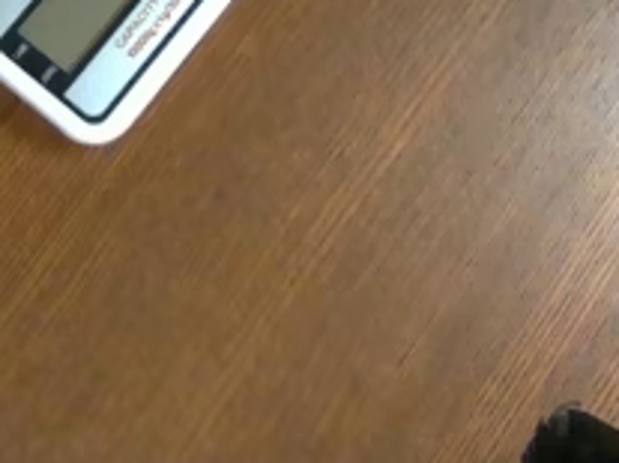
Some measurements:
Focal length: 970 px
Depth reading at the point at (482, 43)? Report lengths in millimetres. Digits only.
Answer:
323
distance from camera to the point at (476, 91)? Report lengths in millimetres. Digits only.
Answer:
322
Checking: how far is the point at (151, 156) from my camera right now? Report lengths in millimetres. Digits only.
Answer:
297
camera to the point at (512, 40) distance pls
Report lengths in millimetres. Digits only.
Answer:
325
